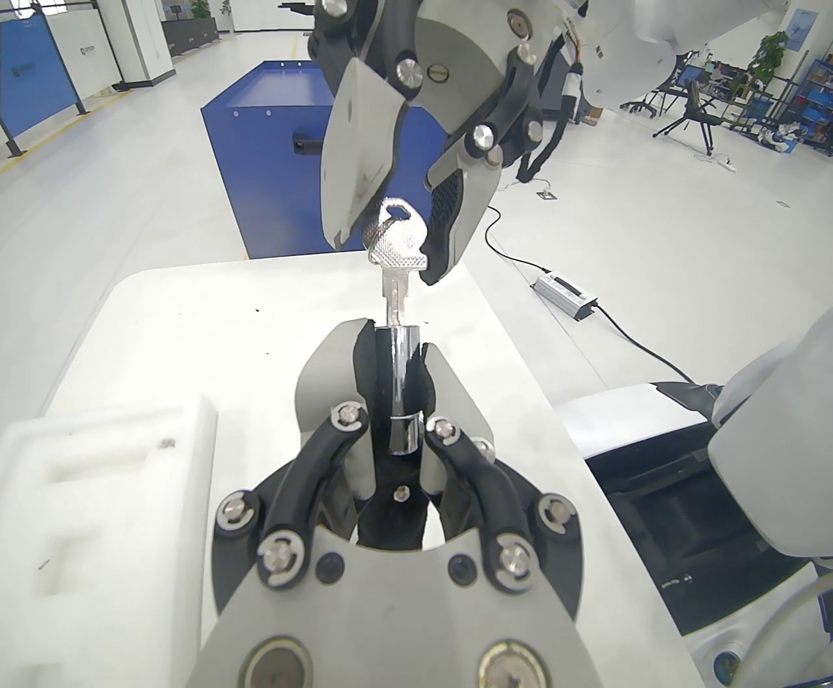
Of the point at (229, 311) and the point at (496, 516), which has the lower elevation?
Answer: the point at (229, 311)
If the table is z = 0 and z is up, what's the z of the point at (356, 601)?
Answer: 25.2 centimeters
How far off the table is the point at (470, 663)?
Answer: 25.6 centimeters
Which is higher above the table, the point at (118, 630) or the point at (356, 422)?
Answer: the point at (356, 422)
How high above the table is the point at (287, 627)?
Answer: 25.4 centimeters
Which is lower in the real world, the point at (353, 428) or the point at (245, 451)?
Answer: the point at (245, 451)
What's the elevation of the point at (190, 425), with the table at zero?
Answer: 4.0 centimeters
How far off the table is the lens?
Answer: 32.1 centimeters
